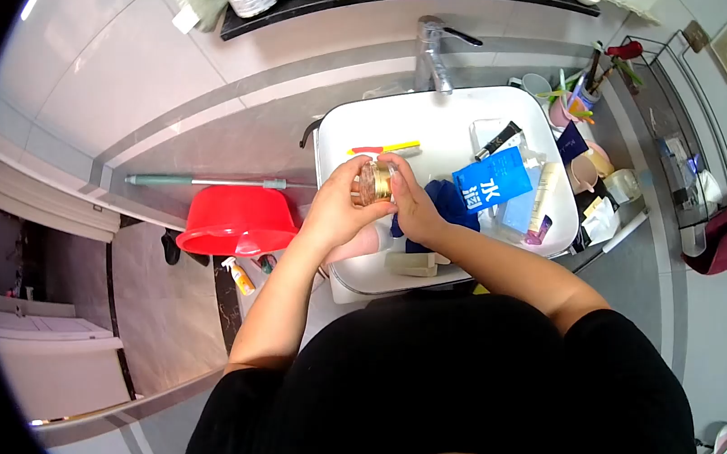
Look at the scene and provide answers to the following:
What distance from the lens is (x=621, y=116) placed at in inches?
17.21

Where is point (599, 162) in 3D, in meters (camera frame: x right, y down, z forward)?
(0.620, -0.164, 0.530)

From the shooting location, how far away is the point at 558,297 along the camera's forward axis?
9.94 inches

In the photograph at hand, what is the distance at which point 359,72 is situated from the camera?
531 mm

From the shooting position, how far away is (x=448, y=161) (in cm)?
58.9

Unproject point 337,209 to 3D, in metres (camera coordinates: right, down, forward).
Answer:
(-0.031, -0.021, 0.332)

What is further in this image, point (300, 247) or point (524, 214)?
point (524, 214)

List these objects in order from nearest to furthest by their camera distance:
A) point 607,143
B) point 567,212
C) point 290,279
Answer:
point 290,279 → point 567,212 → point 607,143

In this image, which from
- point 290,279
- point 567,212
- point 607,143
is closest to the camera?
point 290,279

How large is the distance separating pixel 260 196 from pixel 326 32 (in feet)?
2.435

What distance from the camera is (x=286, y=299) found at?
325 millimetres

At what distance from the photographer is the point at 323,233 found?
0.328 meters

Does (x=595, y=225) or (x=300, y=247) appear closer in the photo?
(x=300, y=247)

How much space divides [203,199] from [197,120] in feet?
1.539

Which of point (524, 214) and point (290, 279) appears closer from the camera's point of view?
point (290, 279)

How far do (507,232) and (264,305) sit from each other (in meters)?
0.454

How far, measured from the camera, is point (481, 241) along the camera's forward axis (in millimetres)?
337

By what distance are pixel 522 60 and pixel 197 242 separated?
142.6cm

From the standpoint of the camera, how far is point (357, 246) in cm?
48.6

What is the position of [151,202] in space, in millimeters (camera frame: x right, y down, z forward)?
(-878, -83, 902)

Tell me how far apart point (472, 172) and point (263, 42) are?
1.621ft

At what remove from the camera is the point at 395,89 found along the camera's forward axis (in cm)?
59.6

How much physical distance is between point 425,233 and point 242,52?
474mm
